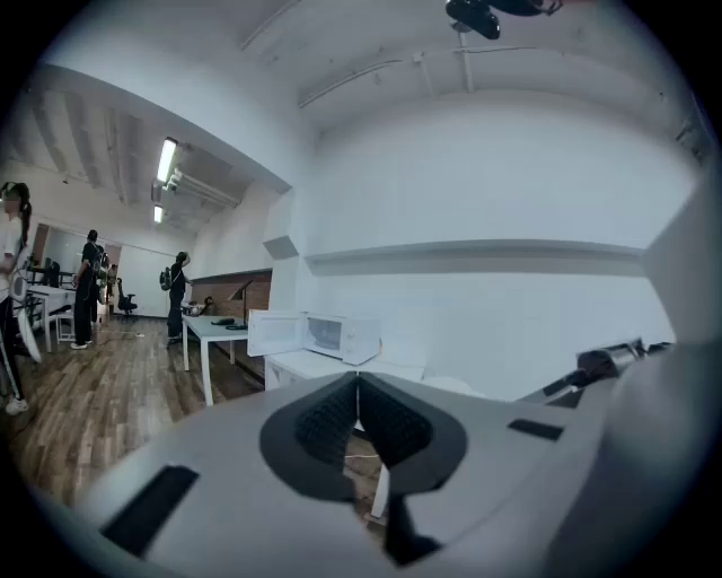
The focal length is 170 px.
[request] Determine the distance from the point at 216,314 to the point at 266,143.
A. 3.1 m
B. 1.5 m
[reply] A
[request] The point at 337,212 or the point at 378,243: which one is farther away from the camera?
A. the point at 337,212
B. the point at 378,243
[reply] A
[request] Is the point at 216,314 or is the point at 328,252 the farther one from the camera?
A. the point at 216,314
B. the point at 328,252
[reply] A
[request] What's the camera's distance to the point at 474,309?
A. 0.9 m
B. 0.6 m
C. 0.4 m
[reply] A
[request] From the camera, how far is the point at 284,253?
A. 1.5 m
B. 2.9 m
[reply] A
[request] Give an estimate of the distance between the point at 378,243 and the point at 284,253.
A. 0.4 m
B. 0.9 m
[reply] B
